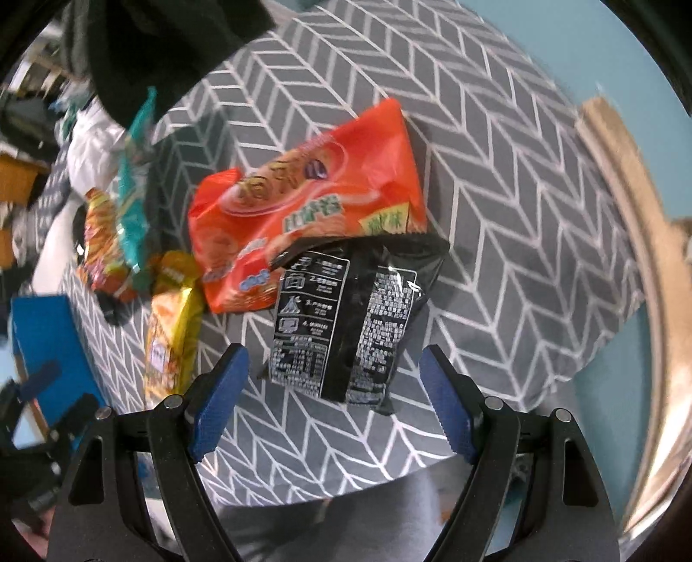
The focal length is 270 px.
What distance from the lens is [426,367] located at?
4.06 inches

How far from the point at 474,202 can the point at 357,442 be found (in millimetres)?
174

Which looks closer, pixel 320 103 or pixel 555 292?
pixel 555 292

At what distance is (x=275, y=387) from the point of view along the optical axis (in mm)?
173

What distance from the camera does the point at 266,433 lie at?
0.579 ft

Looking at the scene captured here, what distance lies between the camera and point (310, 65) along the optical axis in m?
0.16

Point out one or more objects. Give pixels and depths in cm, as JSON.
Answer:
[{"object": "tabletop", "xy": [498, 181], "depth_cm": 13.4}, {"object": "orange packet", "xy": [312, 186], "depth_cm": 13.6}]

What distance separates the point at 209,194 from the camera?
142 millimetres

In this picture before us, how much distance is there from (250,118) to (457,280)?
186 millimetres

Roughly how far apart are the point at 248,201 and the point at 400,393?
144 mm

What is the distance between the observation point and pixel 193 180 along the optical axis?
18.3 cm

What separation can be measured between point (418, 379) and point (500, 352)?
0.06 m

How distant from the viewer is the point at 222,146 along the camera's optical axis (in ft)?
0.58

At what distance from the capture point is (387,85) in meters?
0.15

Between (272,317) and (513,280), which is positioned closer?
(513,280)

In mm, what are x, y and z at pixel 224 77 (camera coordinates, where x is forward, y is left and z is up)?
(174, 101, 183)

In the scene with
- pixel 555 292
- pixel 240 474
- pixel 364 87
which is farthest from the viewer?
pixel 240 474

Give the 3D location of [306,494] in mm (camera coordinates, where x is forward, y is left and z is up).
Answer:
(170, 24, -180)
